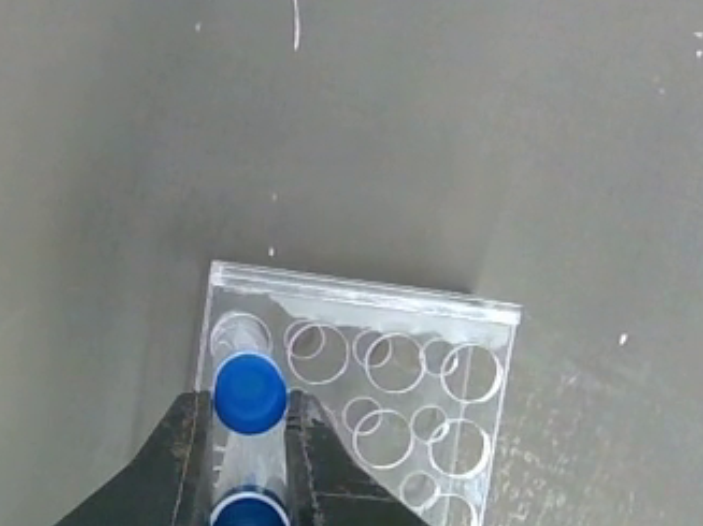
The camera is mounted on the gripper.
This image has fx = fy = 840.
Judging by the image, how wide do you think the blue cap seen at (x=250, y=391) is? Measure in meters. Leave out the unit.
0.012
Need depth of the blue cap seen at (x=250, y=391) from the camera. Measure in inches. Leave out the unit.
5.6
